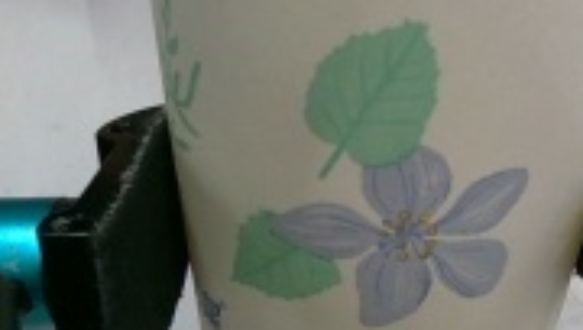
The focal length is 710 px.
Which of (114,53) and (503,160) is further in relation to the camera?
(114,53)

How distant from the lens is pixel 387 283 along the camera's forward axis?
80mm

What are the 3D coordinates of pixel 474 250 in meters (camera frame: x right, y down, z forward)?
(0.021, 0.010, 0.079)

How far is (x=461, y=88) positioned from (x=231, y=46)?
0.077ft

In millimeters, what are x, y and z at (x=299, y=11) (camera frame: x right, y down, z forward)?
(1, -14, 67)

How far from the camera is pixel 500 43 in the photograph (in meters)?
0.07

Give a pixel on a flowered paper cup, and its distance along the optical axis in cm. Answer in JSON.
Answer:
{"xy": [400, 111], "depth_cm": 7.0}

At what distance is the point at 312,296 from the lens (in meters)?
0.08

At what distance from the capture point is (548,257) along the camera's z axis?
0.08m

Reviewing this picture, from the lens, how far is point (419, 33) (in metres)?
0.07

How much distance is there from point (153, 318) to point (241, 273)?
1.2 centimetres

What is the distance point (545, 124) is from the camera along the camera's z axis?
0.07m

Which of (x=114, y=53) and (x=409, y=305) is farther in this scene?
(x=114, y=53)

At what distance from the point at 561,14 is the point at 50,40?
0.23 meters

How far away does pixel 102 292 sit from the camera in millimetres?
72

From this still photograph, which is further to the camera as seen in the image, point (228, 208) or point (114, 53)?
point (114, 53)

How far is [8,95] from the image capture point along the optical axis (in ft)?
0.79

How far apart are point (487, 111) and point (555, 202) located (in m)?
0.02
